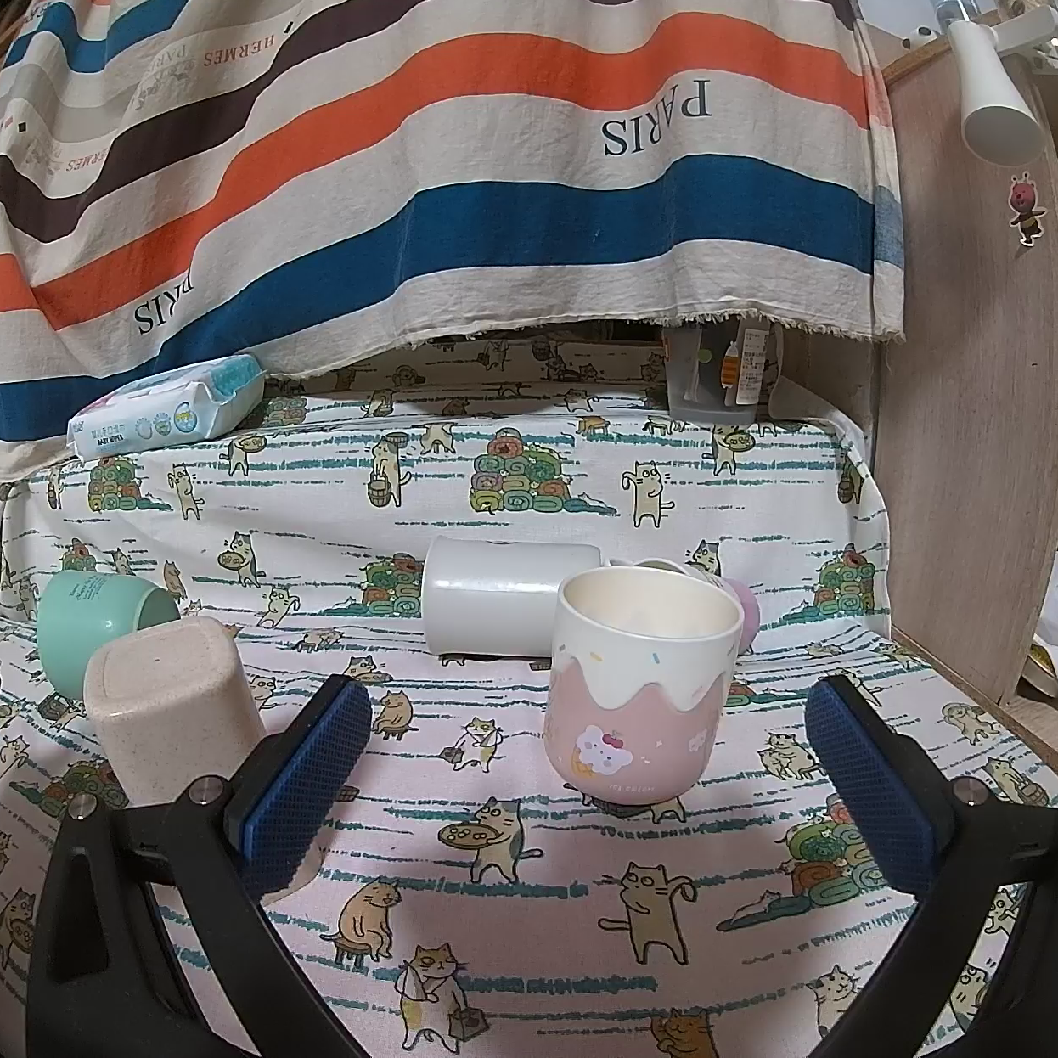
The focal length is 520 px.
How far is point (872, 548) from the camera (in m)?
0.408
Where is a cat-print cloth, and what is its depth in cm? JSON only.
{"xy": [479, 910], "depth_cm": 15.5}
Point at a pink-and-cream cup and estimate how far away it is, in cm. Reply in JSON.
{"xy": [644, 642], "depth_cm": 18.8}
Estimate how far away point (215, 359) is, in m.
0.405
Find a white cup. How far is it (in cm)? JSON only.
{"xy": [488, 596], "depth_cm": 31.2}
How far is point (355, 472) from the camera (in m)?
0.365
